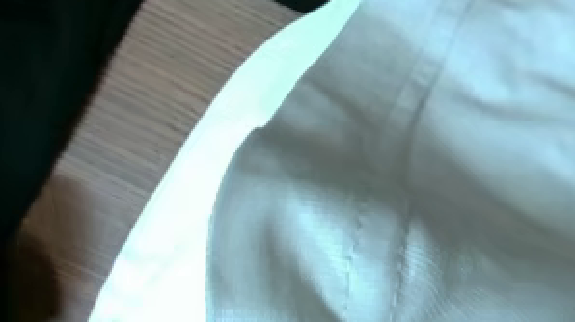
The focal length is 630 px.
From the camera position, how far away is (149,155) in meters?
0.241

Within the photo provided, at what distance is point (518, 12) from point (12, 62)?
0.179 m

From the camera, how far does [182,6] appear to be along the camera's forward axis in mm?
221

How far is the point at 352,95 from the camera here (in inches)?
7.89

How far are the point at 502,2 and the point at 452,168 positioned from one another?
0.056m

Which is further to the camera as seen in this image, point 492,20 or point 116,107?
point 116,107

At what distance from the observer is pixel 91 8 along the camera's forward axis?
224mm

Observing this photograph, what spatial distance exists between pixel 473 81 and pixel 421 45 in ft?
0.067

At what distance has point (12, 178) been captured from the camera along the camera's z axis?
10.06 inches

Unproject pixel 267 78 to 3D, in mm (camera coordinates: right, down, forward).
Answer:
(-6, -29, 216)

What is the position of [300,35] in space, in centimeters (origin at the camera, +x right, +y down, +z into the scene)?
(0.5, -4.2, 20.9)

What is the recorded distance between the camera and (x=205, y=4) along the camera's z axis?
0.218m

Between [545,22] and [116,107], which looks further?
[116,107]

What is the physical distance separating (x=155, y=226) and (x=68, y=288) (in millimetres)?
51

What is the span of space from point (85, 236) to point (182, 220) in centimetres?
4.4

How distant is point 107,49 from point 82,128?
1.32 inches

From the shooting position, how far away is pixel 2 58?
0.237m

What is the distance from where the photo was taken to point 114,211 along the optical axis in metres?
0.252

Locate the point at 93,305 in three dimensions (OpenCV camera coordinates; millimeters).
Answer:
(-76, 57, 267)

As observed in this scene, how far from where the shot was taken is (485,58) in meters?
0.191

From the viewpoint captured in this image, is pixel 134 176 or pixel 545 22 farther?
pixel 134 176
